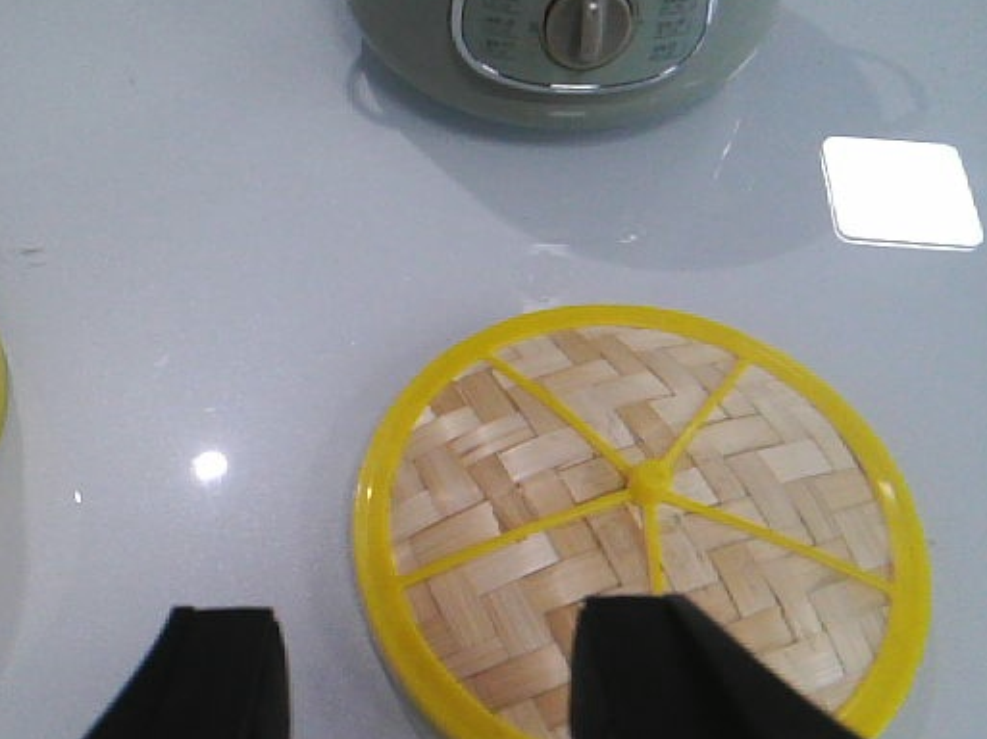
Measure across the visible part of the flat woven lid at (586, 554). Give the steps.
Physical size ≈ 22.1 cm
Edges: (366, 607), (903, 478)
Apparent size = √((903 - 366)² + (607 - 478)²) = 552 px
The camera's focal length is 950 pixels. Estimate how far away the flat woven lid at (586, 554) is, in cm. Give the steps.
Distance from the camera = focal length · physical size / apparent size = 950 · 22.1 / 552 = 38.0 cm
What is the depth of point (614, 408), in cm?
38.1
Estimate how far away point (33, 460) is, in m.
0.41
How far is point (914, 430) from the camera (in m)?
0.42
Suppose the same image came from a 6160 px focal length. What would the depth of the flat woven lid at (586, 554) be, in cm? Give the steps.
Distance from the camera = focal length · physical size / apparent size = 6160 · 22.1 / 552 = 246.6 cm
